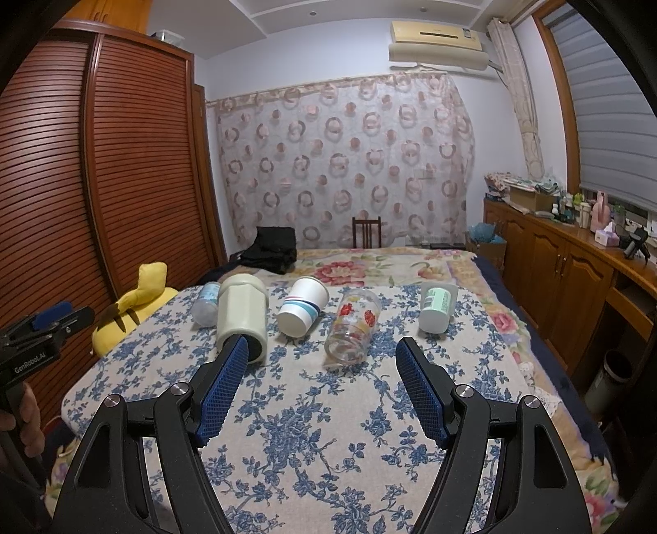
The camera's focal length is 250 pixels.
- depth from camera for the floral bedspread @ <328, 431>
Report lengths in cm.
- 22.4 centimetres
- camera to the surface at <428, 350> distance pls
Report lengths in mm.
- 317 millimetres
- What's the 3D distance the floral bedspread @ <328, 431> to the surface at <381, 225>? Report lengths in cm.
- 205.4 centimetres
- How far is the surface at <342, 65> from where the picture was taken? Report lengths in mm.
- 1622 millimetres
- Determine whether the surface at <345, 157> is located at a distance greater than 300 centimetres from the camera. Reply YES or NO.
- NO
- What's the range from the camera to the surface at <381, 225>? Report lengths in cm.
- 213.0 centimetres
